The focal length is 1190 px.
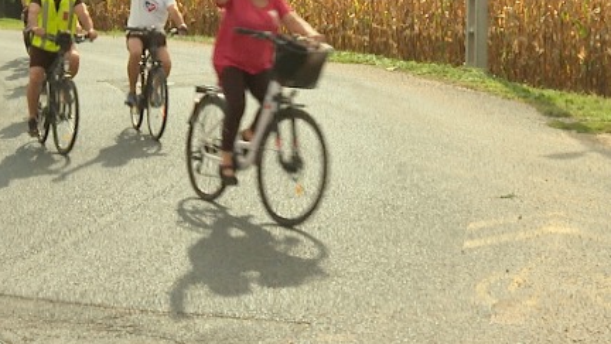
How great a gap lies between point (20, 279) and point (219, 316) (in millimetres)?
1468

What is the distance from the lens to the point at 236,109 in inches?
345

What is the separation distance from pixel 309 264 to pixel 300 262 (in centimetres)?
7

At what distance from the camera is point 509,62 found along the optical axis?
2218 cm

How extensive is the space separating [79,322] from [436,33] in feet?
67.2

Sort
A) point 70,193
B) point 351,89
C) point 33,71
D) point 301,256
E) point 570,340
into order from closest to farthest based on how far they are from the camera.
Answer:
point 570,340 → point 301,256 → point 70,193 → point 33,71 → point 351,89

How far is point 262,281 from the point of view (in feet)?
22.8

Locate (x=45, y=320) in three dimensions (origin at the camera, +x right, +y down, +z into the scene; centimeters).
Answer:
(-135, 77, 612)

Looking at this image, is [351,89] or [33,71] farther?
[351,89]

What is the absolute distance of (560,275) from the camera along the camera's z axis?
23.4 ft

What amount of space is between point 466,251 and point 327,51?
1.66m

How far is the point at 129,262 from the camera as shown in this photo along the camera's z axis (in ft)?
24.3

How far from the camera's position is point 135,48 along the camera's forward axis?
13.0m

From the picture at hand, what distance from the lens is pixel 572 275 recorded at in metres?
7.12

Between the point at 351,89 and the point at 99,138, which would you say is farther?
the point at 351,89

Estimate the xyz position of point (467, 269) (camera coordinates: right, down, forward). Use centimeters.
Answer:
(96, 58, 723)

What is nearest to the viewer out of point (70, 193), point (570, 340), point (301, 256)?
point (570, 340)

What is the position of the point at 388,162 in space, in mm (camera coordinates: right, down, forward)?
(776, -95, 11342)

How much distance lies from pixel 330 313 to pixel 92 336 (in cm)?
125

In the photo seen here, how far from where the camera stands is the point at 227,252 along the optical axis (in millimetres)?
7666

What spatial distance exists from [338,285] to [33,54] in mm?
6723

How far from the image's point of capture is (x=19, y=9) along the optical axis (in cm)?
6171
